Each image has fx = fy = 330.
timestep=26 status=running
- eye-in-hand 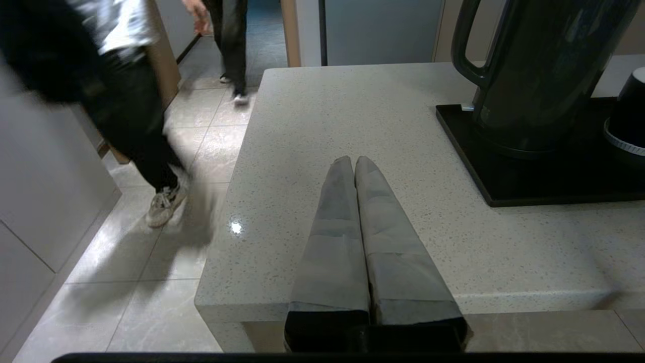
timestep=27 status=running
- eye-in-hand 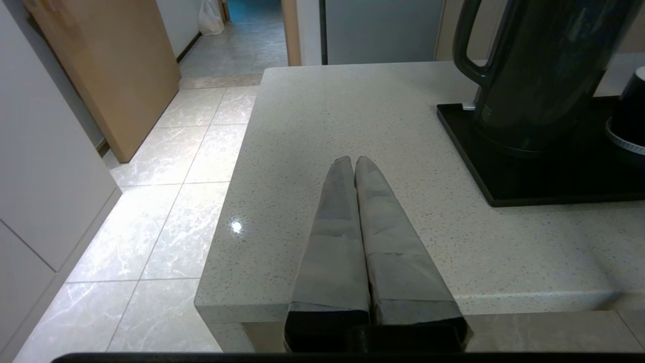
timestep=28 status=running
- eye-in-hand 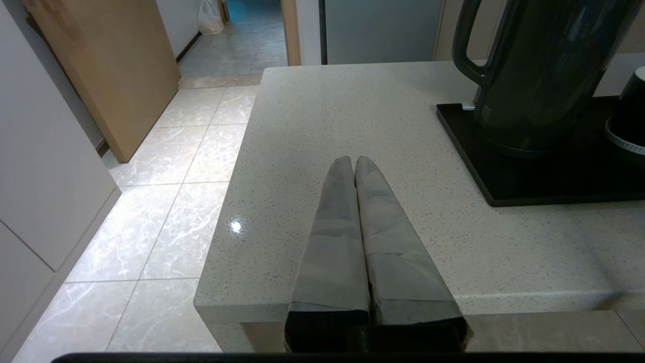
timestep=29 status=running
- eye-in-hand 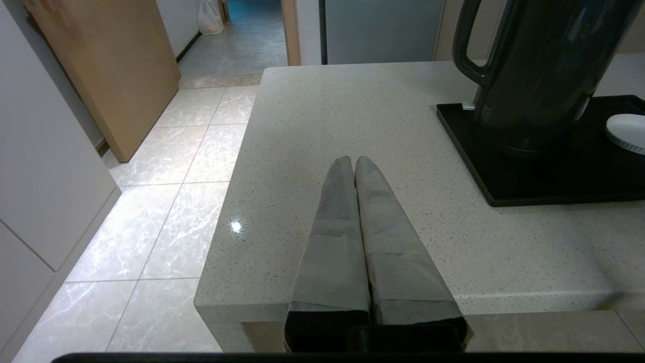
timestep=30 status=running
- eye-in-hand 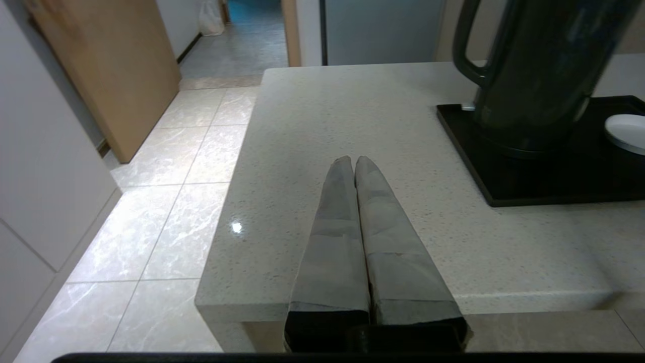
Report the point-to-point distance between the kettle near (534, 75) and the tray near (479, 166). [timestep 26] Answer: 0.14 metres
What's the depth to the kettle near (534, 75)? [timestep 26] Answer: 0.43 metres
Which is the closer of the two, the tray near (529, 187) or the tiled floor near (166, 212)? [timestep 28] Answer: The tray
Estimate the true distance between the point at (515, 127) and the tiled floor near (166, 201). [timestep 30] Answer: 1.78 metres
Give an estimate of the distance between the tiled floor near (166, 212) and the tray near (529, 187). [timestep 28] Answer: 1.73 metres
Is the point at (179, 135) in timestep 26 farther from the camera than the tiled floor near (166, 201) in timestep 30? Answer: Yes
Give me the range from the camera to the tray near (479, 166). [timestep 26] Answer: 0.48 metres
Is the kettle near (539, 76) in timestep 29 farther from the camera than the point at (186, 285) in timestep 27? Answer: No
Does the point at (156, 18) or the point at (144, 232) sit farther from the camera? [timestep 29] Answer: The point at (156, 18)
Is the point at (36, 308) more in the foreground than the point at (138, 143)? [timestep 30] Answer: Yes
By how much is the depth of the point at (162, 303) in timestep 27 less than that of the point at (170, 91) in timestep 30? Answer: 1.48 metres
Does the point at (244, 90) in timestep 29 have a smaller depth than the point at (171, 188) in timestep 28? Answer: No
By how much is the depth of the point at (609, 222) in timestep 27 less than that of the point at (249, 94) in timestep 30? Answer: 2.48 metres
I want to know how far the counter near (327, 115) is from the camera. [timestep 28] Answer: 0.62 metres
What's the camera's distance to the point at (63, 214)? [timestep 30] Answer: 1.48 metres
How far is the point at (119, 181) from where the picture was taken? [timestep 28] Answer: 1.96 metres
